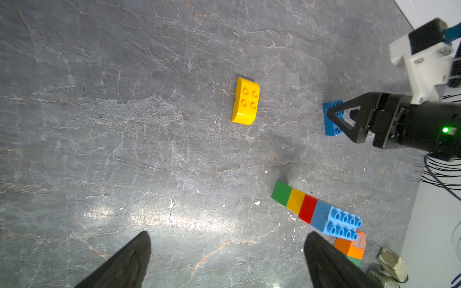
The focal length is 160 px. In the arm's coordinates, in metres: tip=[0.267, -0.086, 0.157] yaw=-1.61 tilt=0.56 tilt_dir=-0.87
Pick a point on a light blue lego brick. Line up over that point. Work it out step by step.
Light blue lego brick: pixel (338, 223)
Going straight down, the gripper lands at: (185, 173)
Gap right in the image ≈ 0.161 m
Gap up in the image ≈ -0.048 m
Image right, in the arm's axes = (cos(yaw), sin(yaw)) = (cos(-1.61), sin(-1.61)) = (-0.039, -0.999)
Image up, in the arm's axes = (-sin(yaw), cos(yaw)) = (0.999, -0.039)
Move = gap right × image right + gap up × image up = 0.161 × (-0.039, -0.999) + (-0.048) × (0.999, -0.039) = (-0.054, -0.159) m
New position = tip + move = (0.267, -0.086) + (-0.054, -0.159) = (0.213, -0.245) m
Distance to move = √((-0.054)² + (-0.159)²) = 0.168 m
Lined up before the move (within 0.02 m)? 0.168 ≥ 0.02, so no
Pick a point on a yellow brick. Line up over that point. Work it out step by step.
Yellow brick: pixel (296, 196)
Going straight down, the gripper lands at: (185, 173)
Gap right in the image ≈ 0.159 m
Gap up in the image ≈ -0.039 m
Image right, in the arm's axes = (cos(yaw), sin(yaw)) = (cos(-1.61), sin(-1.61)) = (-0.039, -0.999)
Image up, in the arm's axes = (-sin(yaw), cos(yaw)) = (0.999, -0.039)
Move = gap right × image right + gap up × image up = 0.159 × (-0.039, -0.999) + (-0.039) × (0.999, -0.039) = (-0.045, -0.157) m
New position = tip + move = (0.267, -0.086) + (-0.045, -0.157) = (0.222, -0.243) m
Distance to move = √((-0.045)² + (-0.157)²) = 0.163 m
Lined up before the move (within 0.02 m)? 0.163 ≥ 0.02, so no
